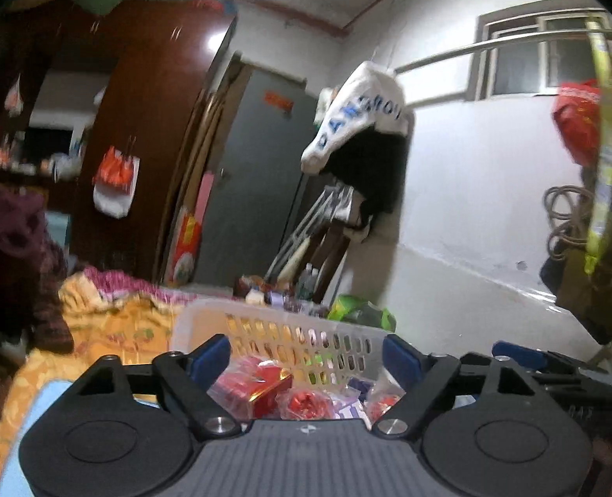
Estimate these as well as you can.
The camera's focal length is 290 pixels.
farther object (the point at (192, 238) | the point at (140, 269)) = point at (192, 238)
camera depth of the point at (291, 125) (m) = 2.5
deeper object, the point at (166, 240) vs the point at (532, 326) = point at (166, 240)
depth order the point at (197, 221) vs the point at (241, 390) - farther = point at (197, 221)
